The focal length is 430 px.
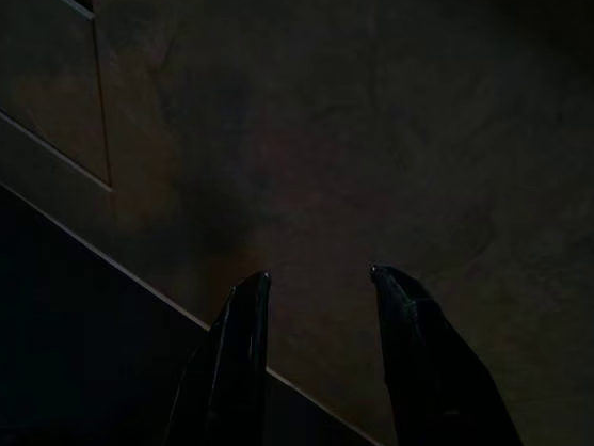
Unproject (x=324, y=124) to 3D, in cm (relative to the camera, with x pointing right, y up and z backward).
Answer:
(1.6, 5.6, -24.6)

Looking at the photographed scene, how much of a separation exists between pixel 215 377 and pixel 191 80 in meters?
0.240

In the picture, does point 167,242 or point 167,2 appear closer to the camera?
point 167,2

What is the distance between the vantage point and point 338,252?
11.56 inches

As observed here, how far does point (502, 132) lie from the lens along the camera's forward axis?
20.1 cm

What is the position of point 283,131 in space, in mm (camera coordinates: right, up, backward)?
(-8, 55, -262)

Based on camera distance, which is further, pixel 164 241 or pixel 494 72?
pixel 164 241

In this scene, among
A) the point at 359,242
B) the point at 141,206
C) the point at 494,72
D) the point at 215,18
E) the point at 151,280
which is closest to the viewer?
the point at 494,72

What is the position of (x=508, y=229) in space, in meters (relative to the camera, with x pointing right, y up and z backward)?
(0.111, -0.004, -0.228)

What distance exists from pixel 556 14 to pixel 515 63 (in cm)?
2.2

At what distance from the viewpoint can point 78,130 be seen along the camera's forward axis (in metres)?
0.355

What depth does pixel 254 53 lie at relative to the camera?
9.54 inches

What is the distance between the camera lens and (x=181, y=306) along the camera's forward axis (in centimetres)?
44.0

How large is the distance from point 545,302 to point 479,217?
6.5 centimetres

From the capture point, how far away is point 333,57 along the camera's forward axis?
8.75 inches

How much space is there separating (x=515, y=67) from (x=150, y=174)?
0.263 metres

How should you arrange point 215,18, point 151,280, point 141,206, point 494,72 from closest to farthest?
point 494,72, point 215,18, point 141,206, point 151,280

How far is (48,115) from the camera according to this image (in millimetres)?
362

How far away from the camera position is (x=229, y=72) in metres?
0.257

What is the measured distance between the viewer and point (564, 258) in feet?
0.734

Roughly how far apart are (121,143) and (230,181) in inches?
4.07

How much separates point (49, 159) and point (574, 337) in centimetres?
43.7
